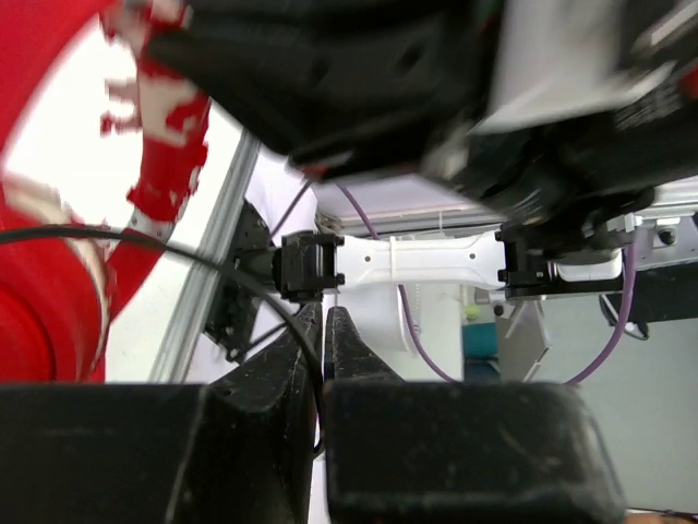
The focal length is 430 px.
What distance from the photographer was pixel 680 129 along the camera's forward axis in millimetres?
150

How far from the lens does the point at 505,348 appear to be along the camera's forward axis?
948 millimetres

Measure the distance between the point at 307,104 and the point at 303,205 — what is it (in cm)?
66.1

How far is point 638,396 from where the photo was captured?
2.415 m

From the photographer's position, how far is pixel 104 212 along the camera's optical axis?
1.232 feet

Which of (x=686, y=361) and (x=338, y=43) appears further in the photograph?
(x=686, y=361)

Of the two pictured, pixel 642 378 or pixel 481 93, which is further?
pixel 642 378

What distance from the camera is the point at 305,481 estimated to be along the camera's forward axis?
0.255 feet

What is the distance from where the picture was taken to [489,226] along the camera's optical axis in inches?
33.39

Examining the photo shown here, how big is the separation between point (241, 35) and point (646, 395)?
9.786 ft

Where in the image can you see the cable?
(165,249)

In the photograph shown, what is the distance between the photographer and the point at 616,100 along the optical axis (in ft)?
0.389

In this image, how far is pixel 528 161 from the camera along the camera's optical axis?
18.8 cm

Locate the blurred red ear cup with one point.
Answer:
[44,329]

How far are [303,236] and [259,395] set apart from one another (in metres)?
0.458

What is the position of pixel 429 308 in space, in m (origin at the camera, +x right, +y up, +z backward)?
(0.531, -0.254, -2.579)

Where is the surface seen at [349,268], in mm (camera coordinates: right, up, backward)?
(10, -2, -516)

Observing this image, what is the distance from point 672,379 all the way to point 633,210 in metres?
2.844

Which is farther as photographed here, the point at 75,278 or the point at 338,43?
the point at 338,43
